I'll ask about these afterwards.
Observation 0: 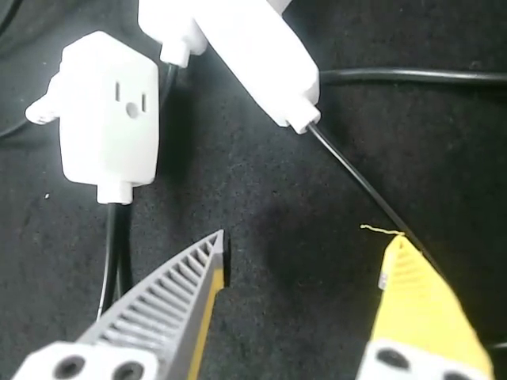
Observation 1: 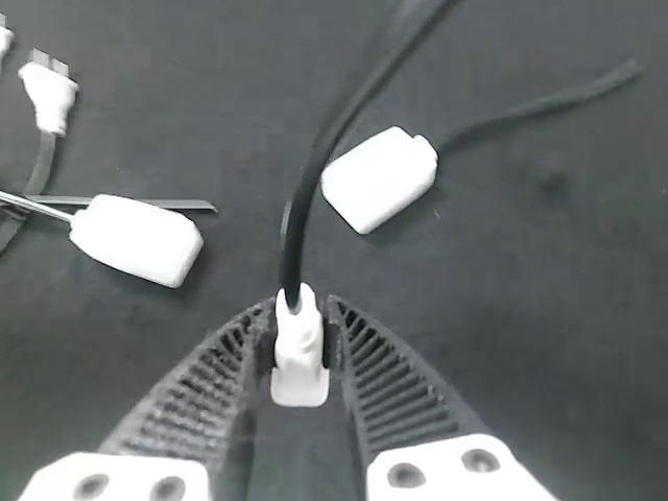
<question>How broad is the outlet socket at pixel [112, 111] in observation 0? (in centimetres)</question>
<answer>approx. 5.1 centimetres</answer>
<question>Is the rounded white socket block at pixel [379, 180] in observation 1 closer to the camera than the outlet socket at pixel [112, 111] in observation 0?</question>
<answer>nope</answer>
